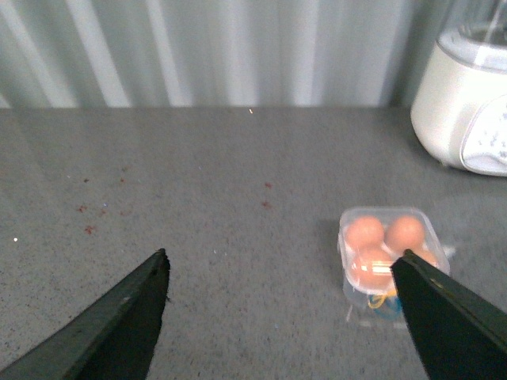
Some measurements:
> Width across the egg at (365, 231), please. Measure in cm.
4.4 cm
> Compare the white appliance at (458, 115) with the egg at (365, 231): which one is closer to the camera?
The egg
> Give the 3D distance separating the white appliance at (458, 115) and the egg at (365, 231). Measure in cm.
25.2 cm
